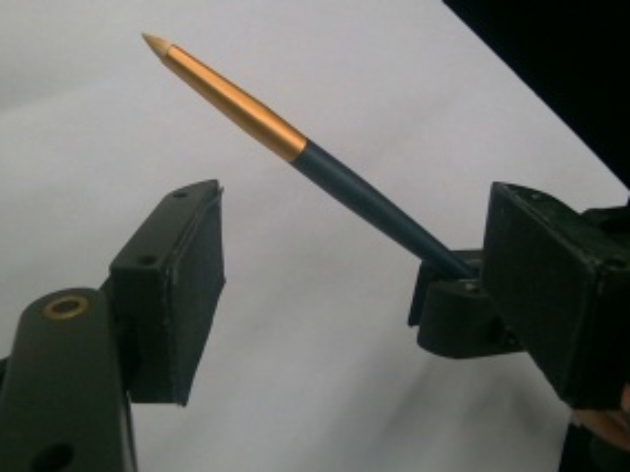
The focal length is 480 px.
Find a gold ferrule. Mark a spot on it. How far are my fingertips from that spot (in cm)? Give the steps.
Where the fingertips would meet: pixel (349, 221), depth ~ 11.2 cm
Gold ferrule: pixel (249, 114), depth ~ 10.4 cm
Ahead = object depth - fingertip depth = 10.4 - 11.2 = -0.8 cm
Right of the fingertips ~ -2.2 cm
Down from the fingertips ~ -2.3 cm
Distance = sqrt(ahead**2 + right**2 + down**2) = sqrt((-0.8)**2 + (-2.2)**2 + (-2.3)**2) = 3.3 cm
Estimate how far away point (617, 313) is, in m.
0.072
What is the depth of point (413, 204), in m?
0.282
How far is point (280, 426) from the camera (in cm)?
17.8
